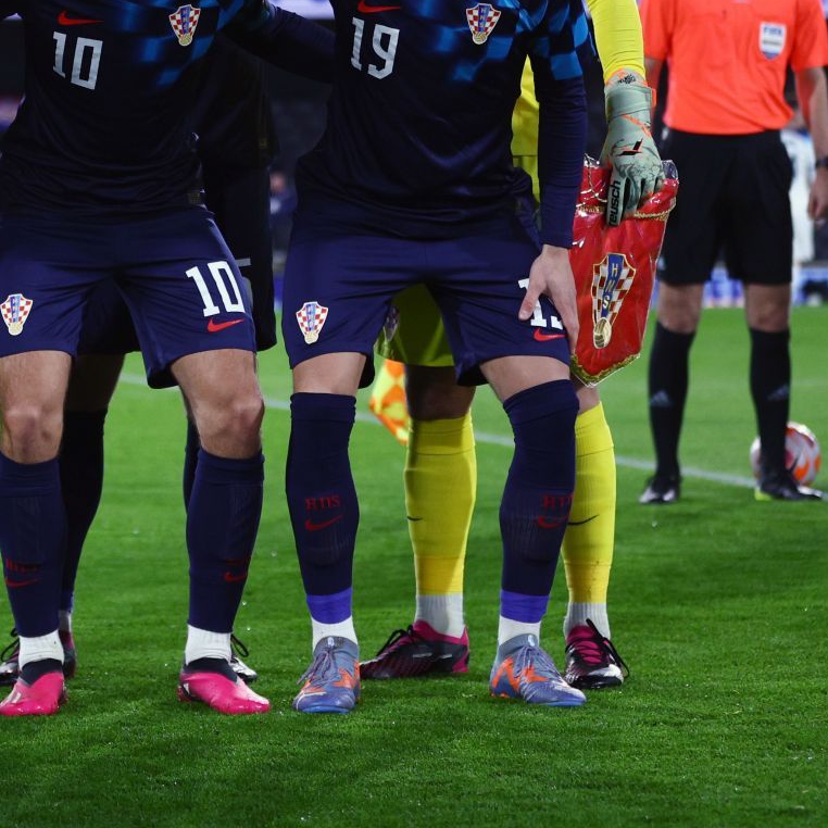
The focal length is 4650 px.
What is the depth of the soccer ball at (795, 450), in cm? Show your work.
Opposite edges: (749, 454), (821, 454)
Actual size ≈ 23.6 cm
Size in pixels = 821 - 749 = 72 px
Depth = focal length * actual size / size in pixels = 4650 * 23.6 / 72 = 1524.2 cm
